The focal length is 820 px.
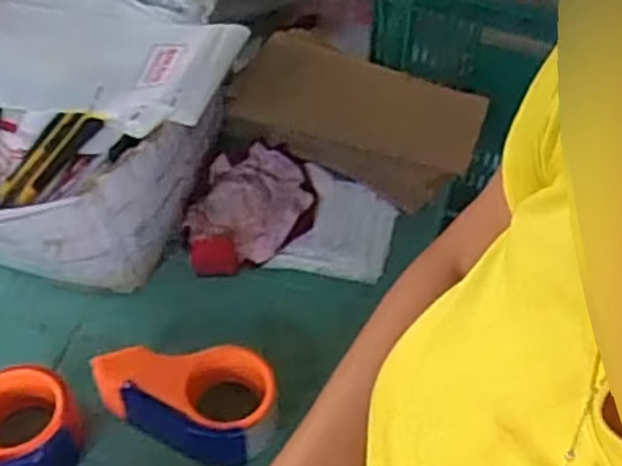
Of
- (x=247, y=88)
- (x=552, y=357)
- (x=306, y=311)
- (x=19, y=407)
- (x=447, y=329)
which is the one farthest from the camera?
(x=247, y=88)

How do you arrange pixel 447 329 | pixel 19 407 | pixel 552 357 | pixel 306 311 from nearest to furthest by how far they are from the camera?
pixel 552 357 → pixel 447 329 → pixel 19 407 → pixel 306 311

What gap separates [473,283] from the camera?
32.5cm

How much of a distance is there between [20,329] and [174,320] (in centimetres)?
15.2

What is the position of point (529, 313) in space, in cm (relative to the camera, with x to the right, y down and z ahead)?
(7.7, 2.9, 28.9)

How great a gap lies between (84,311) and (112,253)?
0.229ft

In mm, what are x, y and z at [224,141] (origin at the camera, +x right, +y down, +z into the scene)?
(-96, -102, 912)

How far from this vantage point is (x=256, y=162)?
914 mm

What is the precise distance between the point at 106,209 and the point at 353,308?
25.9 centimetres

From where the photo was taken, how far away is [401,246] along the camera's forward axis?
2.813 ft

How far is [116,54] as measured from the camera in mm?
842

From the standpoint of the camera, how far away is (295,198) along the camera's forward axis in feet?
2.919

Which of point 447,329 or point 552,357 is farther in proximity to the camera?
point 447,329

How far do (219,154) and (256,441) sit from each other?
32.4cm

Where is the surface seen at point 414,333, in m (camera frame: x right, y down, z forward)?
(0.044, 0.043, 0.348)

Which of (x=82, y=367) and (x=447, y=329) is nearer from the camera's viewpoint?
(x=447, y=329)

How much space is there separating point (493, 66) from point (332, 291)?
0.295m

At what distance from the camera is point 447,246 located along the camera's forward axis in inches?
19.40

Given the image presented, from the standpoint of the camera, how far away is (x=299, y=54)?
965mm

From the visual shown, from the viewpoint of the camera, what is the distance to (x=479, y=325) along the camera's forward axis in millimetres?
308

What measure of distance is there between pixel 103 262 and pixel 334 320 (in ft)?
0.766

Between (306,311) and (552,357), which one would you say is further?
(306,311)

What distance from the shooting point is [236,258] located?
85.0 cm
